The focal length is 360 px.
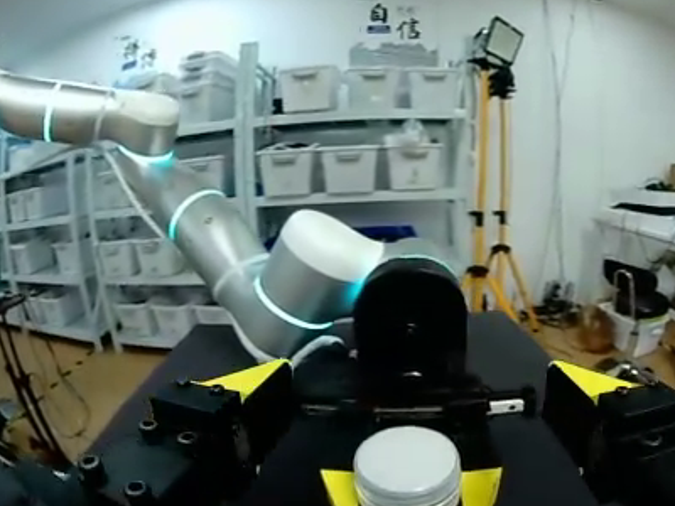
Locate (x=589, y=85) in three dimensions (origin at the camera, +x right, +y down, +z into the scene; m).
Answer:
(1.779, -1.272, 1.913)

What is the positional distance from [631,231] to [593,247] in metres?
0.687

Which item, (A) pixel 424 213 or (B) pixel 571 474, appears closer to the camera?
(B) pixel 571 474

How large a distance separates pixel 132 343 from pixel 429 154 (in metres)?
2.117

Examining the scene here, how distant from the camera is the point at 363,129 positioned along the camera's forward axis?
2077 millimetres

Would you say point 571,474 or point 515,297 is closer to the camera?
point 571,474

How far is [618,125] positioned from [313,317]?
9.304ft

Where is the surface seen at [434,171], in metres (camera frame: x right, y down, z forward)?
(0.469, -0.406, 1.673)

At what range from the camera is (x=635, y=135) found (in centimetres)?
194.3

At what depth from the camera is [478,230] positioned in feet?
5.635

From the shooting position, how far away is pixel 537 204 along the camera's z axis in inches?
84.82

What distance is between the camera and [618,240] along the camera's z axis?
197.6cm

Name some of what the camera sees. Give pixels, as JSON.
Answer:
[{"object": "cap", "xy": [407, 464]}]

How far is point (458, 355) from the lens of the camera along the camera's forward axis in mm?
202

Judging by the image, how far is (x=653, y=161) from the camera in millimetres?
1963

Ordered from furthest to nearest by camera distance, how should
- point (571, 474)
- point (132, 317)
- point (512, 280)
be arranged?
point (512, 280) → point (132, 317) → point (571, 474)

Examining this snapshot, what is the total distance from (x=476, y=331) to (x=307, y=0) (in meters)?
2.403

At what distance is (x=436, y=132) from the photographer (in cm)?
207.9
